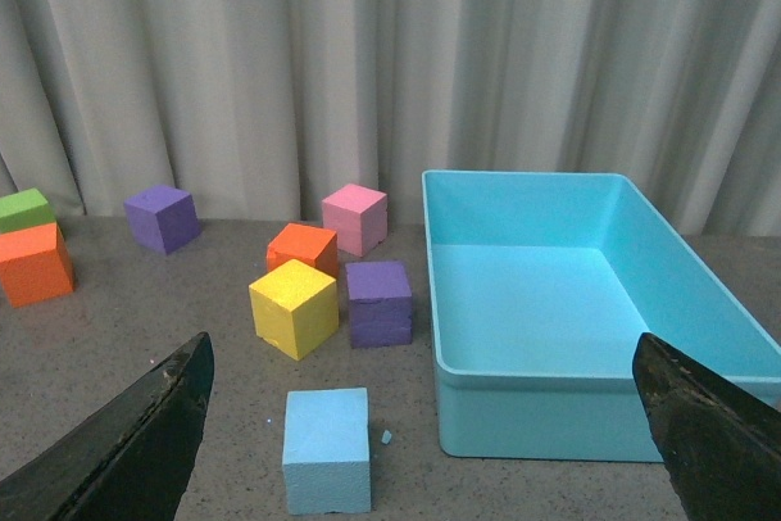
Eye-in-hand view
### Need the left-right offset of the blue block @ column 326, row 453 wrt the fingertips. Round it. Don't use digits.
Left: four centimetres

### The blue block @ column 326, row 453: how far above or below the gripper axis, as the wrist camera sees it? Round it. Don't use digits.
Down: twenty-two centimetres

